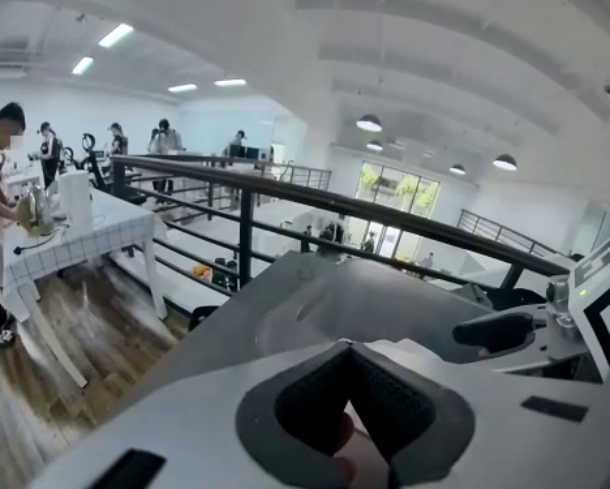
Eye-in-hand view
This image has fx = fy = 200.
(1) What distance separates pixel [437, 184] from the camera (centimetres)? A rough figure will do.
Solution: About 524 centimetres.
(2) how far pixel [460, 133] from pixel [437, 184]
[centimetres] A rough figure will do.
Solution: About 176 centimetres.
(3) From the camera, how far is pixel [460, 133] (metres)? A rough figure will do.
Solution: About 3.98 metres.
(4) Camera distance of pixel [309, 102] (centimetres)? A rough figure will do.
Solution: About 399 centimetres.
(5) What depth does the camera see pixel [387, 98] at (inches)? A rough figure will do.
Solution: About 160 inches.
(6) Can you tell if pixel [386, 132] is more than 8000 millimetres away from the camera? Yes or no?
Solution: No.
